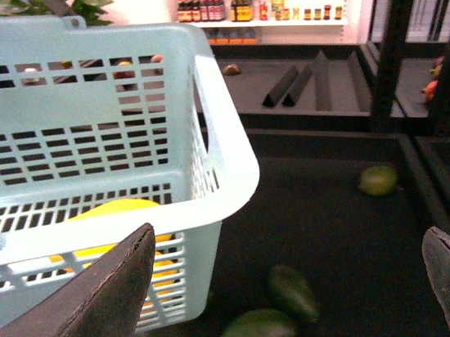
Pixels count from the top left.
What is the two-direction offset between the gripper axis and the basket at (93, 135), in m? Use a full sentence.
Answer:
In the tool frame, pointing the fingers straight at the basket at (93, 135) calls for a shift of 0.200 m to the left and 0.086 m down.
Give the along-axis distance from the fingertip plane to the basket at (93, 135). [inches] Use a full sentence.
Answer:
The axial distance from the jaws to the basket at (93, 135) is 10.2 in.
